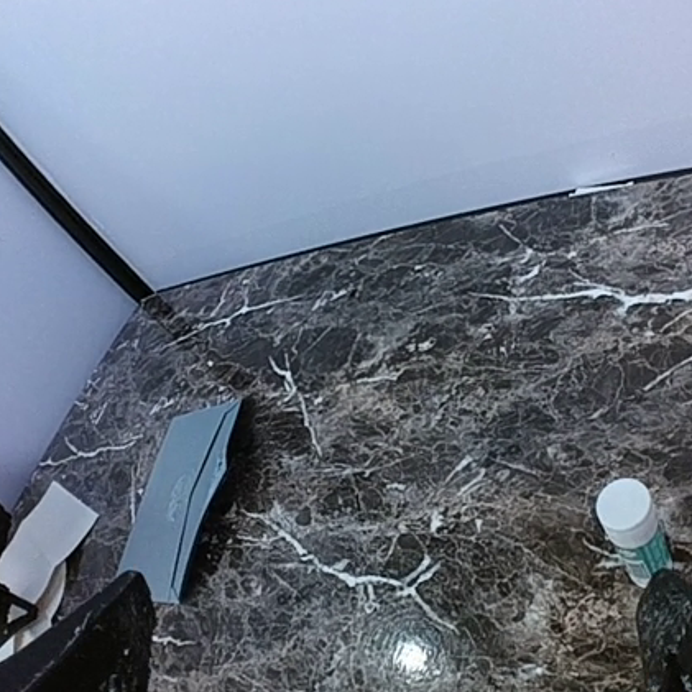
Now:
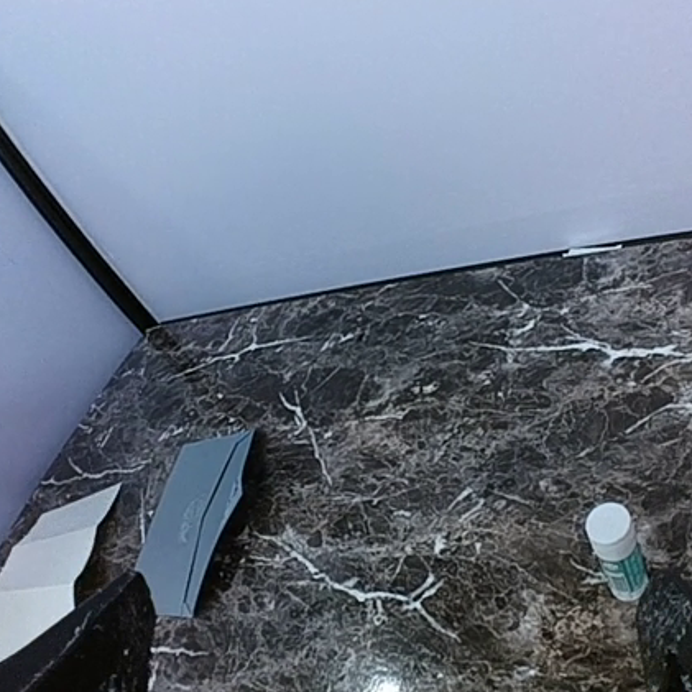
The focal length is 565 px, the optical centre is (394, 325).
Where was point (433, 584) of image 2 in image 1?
[429, 567]
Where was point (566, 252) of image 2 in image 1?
[572, 192]
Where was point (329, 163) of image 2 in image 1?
[311, 109]
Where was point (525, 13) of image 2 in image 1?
out of view
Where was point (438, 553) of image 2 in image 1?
[434, 531]
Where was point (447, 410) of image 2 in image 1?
[445, 368]
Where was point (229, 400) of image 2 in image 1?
[219, 367]
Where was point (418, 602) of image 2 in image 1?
[412, 587]
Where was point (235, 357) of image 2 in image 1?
[227, 322]
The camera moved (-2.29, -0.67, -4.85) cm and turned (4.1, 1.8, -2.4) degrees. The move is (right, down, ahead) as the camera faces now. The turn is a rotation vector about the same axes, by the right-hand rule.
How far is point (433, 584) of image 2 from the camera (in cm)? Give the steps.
Same point in image 1: (429, 567)
Lens distortion: too large to triangulate
Estimated depth ≈ 36.8 cm
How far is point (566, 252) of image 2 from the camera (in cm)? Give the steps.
Same point in image 1: (572, 192)
Lens distortion: too large to triangulate
Estimated depth ≈ 59.6 cm
